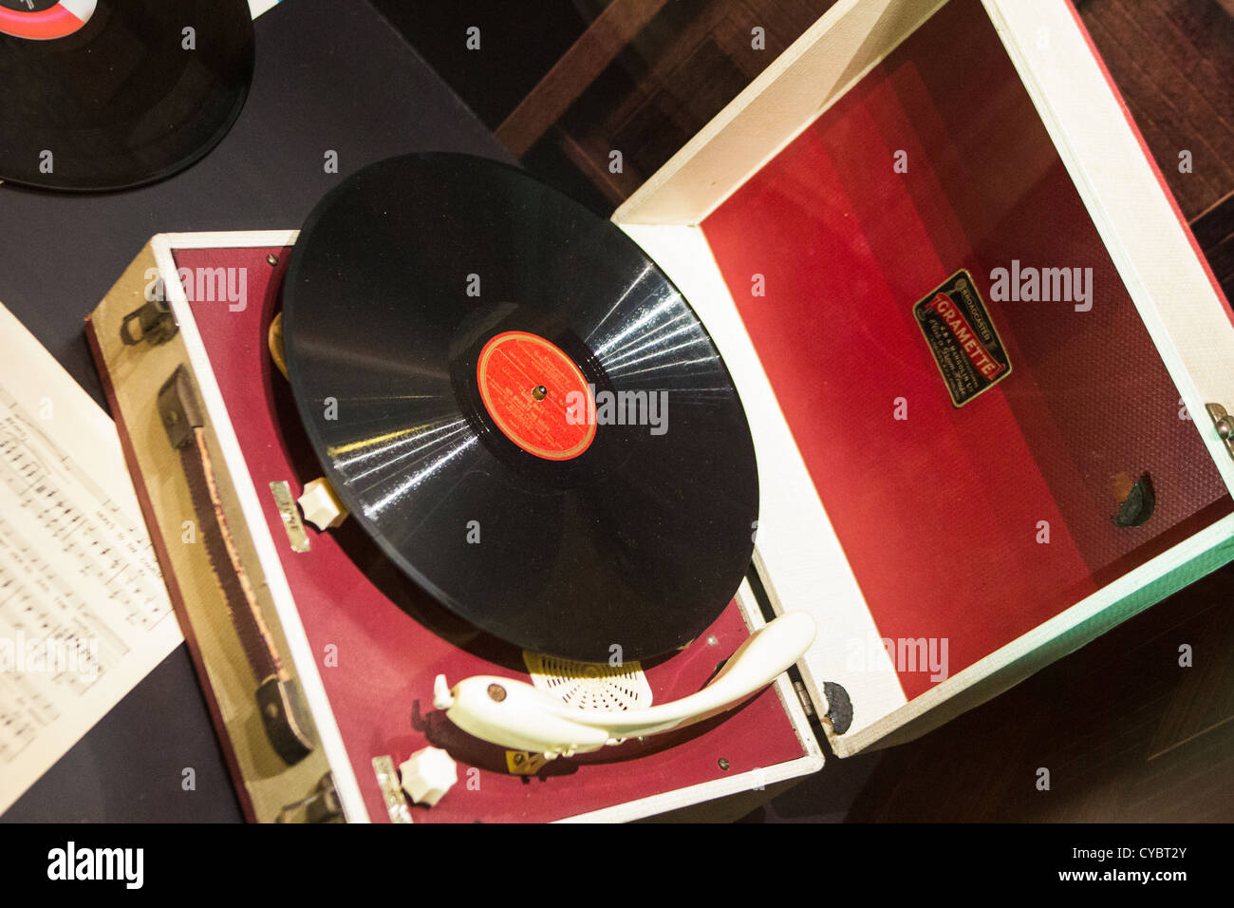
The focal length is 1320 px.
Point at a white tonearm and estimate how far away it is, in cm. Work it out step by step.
Pixel: (596, 730)
Opposite edges: (459, 727), (803, 652)
Size in the image = √((803 − 459)² + (727 − 652)²) = 352 px
Real size ≈ 16.6 cm
Depth = focal length × real size ÷ size in the image = 1320 × 16.6 ÷ 352 = 62.3 cm
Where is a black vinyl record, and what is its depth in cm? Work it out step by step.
Pixel: (519, 409)
Opposite edges: (334, 190), (704, 628)
Size in the image = √((704 − 334)² + (628 − 190)²) = 573 px
Real size ≈ 30.6 cm
Depth = focal length × real size ÷ size in the image = 1320 × 30.6 ÷ 573 = 70.5 cm
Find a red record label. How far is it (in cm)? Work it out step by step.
Pixel: (537, 395)
Opposite edges: (492, 337), (581, 452)
Size in the image = √((581 − 492)² + (452 − 337)²) = 145 px
Real size ≈ 8.0 cm
Depth = focal length × real size ÷ size in the image = 1320 × 8.0 ÷ 145 = 72.8 cm
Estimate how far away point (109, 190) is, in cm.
78.1
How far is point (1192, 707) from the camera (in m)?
0.873
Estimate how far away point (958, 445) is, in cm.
79.5
